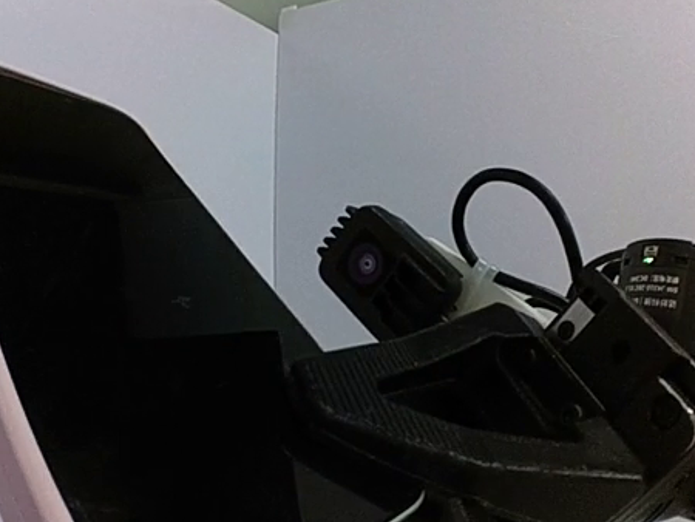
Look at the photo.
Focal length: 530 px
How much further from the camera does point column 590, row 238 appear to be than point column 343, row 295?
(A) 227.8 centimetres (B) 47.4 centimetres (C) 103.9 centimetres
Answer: B
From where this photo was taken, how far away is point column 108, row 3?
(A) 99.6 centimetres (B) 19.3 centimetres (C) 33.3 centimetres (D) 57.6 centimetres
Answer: D
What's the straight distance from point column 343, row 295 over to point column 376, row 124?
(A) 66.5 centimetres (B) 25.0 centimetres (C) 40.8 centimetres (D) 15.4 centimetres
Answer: A
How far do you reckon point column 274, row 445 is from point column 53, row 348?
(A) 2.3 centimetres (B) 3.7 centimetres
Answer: B
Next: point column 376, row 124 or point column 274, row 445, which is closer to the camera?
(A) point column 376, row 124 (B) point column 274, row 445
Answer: B
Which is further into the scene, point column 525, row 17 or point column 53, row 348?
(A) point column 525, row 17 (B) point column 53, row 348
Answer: A
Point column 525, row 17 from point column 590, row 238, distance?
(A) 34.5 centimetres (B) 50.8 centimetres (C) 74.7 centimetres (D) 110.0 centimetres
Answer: A
